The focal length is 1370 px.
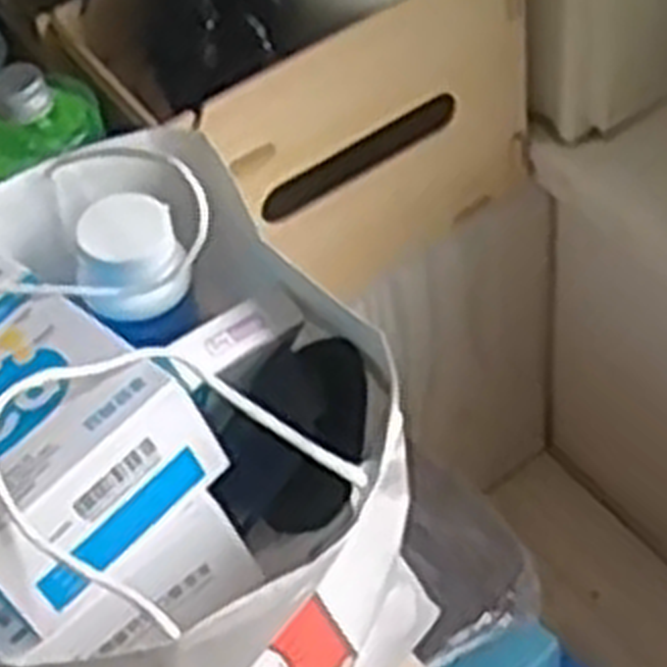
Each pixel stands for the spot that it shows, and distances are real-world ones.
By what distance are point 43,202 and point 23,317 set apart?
80mm

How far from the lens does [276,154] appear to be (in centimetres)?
67.1

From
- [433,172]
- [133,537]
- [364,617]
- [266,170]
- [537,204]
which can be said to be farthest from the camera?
[537,204]

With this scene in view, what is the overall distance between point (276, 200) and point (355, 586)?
204mm

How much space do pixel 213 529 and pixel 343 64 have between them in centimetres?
25.3

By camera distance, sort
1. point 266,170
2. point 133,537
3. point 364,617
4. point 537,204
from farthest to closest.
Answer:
point 537,204 > point 266,170 > point 364,617 > point 133,537

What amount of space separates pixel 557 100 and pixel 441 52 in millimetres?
107

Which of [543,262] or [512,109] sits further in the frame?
[543,262]

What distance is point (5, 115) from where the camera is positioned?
606 mm

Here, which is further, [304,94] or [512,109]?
[512,109]

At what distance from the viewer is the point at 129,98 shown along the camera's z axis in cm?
69.5

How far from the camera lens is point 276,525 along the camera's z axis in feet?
1.893

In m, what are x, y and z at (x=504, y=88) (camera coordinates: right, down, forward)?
(0.094, -0.134, 0.745)

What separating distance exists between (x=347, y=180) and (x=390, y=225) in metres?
0.046

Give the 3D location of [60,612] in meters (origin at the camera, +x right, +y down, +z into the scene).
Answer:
(-0.099, 0.102, 0.500)

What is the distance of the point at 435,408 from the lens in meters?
0.903

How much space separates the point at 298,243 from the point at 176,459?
0.232m

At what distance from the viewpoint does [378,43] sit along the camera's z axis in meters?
0.669

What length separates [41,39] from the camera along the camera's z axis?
68.9cm

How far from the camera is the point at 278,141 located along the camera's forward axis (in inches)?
26.25

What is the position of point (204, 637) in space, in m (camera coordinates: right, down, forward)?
(-0.043, 0.101, 0.456)

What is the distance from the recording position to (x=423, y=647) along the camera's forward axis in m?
0.689
